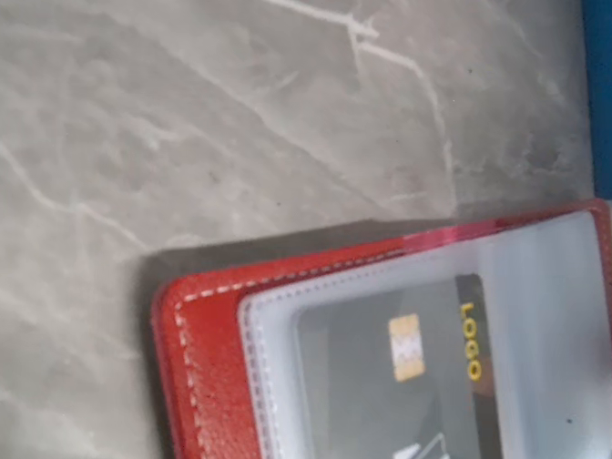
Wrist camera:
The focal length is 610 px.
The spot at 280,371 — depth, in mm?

96 mm from the camera.

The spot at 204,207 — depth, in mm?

101 mm from the camera.

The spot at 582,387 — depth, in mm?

164 mm from the camera.

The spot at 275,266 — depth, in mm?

100 mm from the camera.

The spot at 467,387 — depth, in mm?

129 mm from the camera.

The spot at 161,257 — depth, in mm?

94 mm from the camera.

